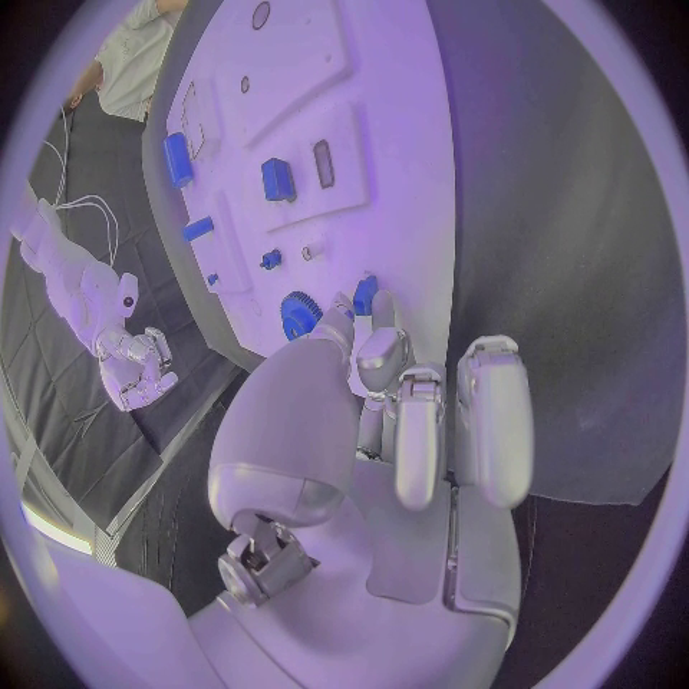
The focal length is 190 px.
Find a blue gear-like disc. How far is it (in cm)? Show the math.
Location: (297, 312)
Endpoints: (284, 328), (312, 299)
Size in pixels = √((312 − 284)² + (328 − 299)²) = 40 px
Real size ≈ 4.1 cm
Depth = focal length × real size ÷ size in pixels = 190 × 4.1 ÷ 40 = 19.5 cm
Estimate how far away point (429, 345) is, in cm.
14.2
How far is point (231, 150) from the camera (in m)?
0.13
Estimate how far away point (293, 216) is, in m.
0.14
